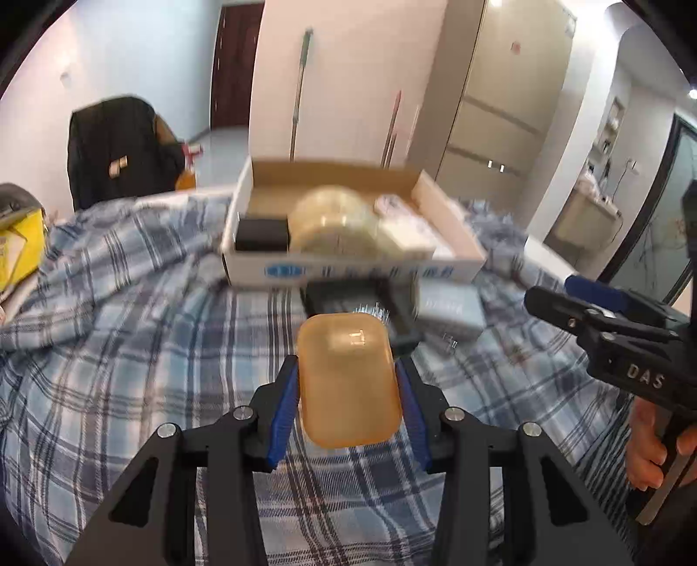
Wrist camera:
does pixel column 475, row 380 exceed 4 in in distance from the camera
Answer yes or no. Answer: Yes.
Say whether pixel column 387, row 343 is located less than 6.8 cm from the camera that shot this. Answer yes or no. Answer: No.
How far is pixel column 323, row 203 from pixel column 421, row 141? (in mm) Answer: I'd say 1382 mm.
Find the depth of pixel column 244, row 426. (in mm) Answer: The camera is 68 mm from pixel column 244, row 426.
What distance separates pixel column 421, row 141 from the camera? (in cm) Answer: Its depth is about 125.8 cm.
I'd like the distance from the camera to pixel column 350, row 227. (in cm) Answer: 18.2 cm, roughly.
